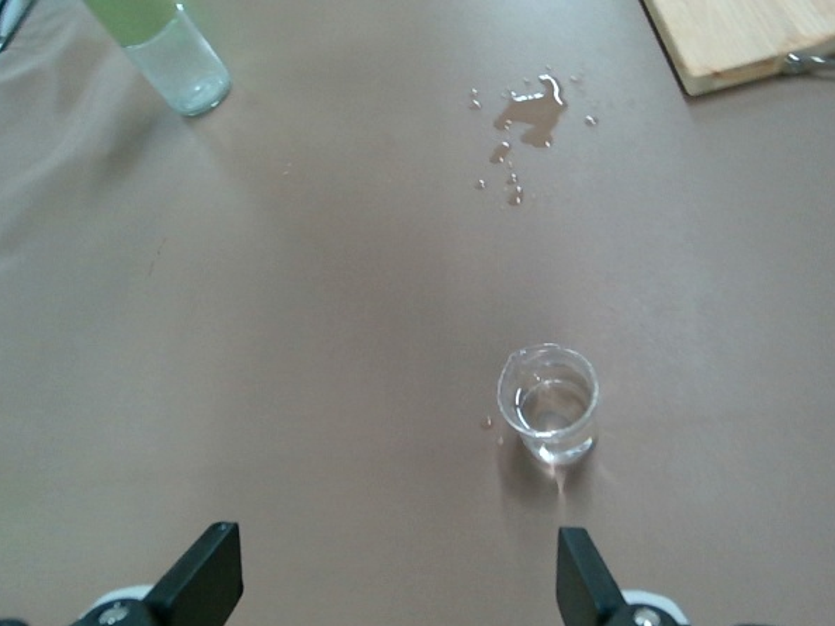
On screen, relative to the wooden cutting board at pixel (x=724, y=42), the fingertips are lower.
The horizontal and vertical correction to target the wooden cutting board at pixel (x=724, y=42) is 21.7cm right and 24.5cm up.
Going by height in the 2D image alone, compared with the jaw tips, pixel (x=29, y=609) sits lower.
